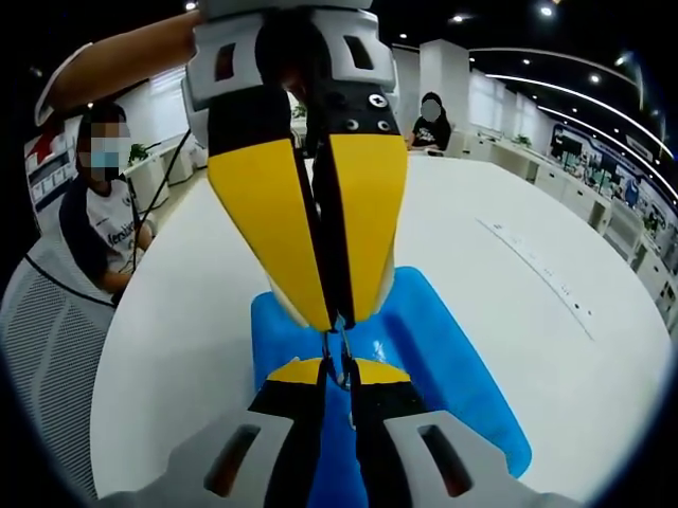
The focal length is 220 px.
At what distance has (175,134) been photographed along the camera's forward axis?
2.856 metres

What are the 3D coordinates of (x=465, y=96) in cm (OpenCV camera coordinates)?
(232.3, -304.0, 288.3)

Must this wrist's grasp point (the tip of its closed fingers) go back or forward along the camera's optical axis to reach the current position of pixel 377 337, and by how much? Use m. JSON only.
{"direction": "forward", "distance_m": 0.046}

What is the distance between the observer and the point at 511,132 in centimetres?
348.5

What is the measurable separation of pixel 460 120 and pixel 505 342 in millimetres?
4517

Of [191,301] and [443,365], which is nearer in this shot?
[443,365]

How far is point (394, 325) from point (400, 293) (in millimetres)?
30

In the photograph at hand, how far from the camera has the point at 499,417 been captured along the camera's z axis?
0.240ft

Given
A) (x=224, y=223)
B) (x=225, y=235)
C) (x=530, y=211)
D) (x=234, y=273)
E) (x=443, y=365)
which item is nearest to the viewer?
(x=443, y=365)

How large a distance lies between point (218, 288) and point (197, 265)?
0.210ft

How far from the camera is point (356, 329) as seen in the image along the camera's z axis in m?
0.177

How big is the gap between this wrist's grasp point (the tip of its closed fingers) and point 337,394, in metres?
0.033

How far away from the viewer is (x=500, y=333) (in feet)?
0.541

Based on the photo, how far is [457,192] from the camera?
1.434ft

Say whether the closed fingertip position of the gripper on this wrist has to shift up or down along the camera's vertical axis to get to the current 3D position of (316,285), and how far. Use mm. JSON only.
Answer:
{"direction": "up", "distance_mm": 56}

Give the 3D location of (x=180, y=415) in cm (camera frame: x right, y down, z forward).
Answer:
(-12.2, 11.9, 10.5)

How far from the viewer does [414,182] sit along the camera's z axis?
46.8 centimetres

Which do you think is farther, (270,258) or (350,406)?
(350,406)

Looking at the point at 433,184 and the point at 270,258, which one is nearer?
the point at 270,258

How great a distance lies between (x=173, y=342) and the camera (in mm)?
156

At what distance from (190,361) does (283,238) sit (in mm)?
178

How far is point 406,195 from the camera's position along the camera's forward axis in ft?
1.332

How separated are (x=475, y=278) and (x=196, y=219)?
446 mm

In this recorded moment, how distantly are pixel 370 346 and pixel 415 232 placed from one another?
0.190m

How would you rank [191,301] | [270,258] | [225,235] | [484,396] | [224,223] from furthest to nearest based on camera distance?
[224,223]
[225,235]
[191,301]
[484,396]
[270,258]

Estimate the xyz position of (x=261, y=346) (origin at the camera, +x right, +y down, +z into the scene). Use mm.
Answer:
(-46, 50, 117)

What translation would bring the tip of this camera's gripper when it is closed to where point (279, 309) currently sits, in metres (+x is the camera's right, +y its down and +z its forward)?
(-0.046, -0.028, 0.019)
